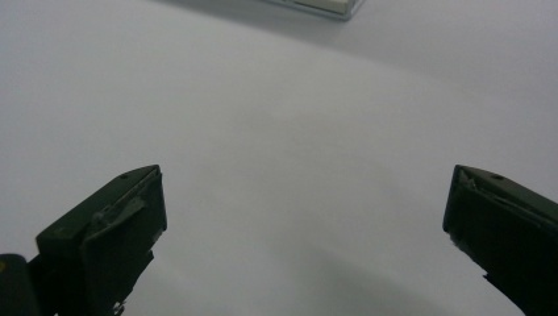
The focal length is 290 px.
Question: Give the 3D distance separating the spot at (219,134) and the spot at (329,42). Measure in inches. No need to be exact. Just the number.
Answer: 5

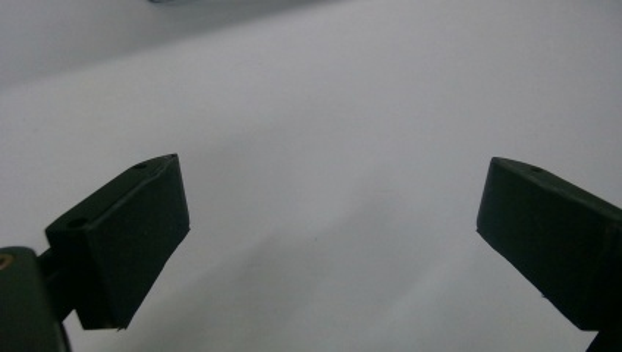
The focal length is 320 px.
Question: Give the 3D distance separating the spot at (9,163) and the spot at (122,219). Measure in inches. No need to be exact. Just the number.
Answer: 5

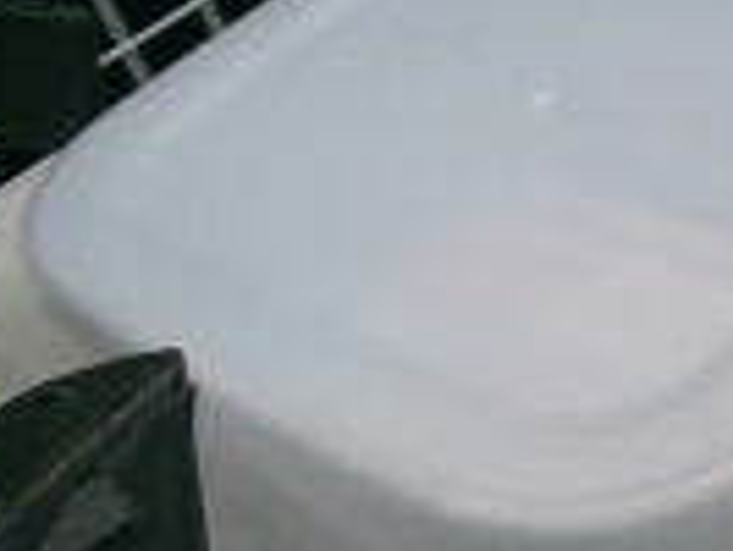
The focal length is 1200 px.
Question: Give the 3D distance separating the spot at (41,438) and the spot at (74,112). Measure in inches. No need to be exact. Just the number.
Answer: 6

